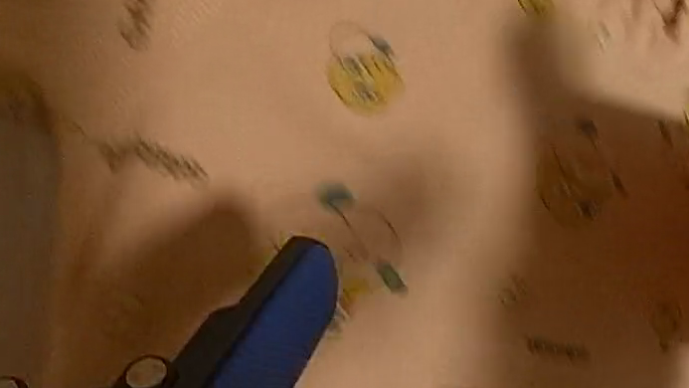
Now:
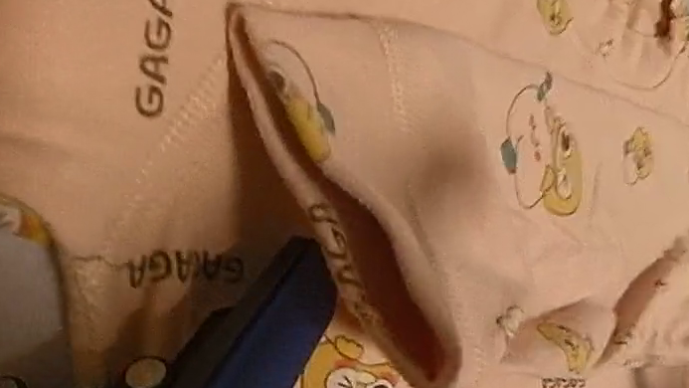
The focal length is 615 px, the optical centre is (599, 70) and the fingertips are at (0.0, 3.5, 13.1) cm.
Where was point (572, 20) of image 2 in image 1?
[557, 8]
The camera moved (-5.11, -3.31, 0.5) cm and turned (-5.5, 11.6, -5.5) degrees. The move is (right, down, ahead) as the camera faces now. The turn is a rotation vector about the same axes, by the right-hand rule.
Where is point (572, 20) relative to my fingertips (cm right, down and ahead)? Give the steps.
Match in image 1: (557, 8)
Lens distortion: small
Corrected for the turn = (557, 8) rotated by (5.5, -11.6, 5.5) degrees = (436, -66)
Shift in x = 436 - 572 = -136 px
Pixels from centre = 436 - 599 = -163 px
Depth = (focal length * move right - pixels from centre * move ahead) / shift = (615 * (-5.11) - (-163) * 0.5) / (-136) = (-3142.65 - (-81.5)) / (-136) = -3061.15 / (-136) = 22.5 cm
Right of the camera = (x - centre x) * depth / focal length = (572 - 599) * 22.5 / 615 = -1.0 cm
Down from the camera = (y - centre y) * depth / focal length = (20 - 70) * 22.5 / 615 = -1.8 cm
Offset = (right, down, depth) - fingertips = (-1.0, -1.8, 22.5) - (0.0, 3.5, 13.1) = (-1.0, -5.3, 9.4) cm
Between the fingers? no
